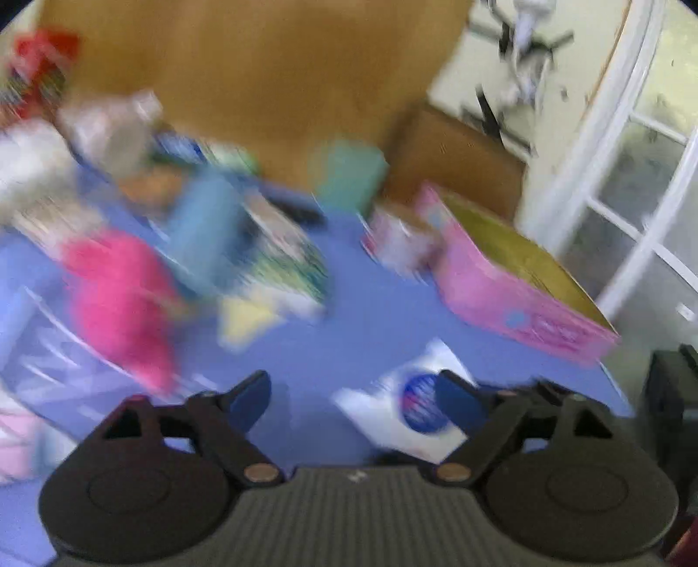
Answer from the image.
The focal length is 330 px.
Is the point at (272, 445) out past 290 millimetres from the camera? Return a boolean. False
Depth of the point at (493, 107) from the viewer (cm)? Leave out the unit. 51.0
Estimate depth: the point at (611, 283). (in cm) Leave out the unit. 52.1
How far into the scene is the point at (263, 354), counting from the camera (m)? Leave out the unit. 0.191
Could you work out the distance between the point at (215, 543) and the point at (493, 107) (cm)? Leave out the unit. 68.7
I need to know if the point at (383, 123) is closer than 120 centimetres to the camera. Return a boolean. True
